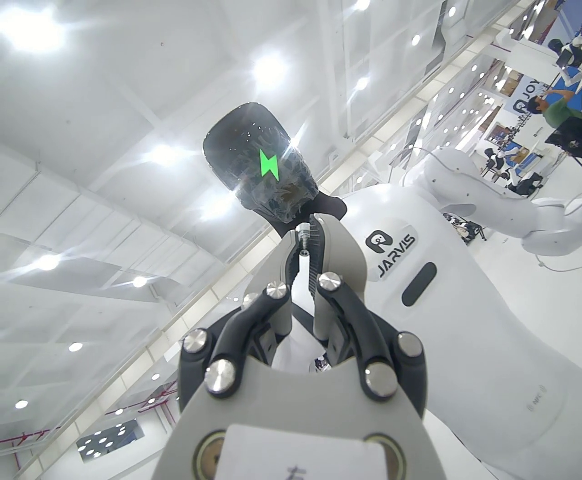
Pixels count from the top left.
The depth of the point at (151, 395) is 4508 millimeters.
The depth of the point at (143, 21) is 1727 millimeters.
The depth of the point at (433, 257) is 313 millimeters.
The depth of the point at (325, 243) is 103 millimeters.
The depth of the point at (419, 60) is 3866 millimeters.
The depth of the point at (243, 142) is 373 millimeters.
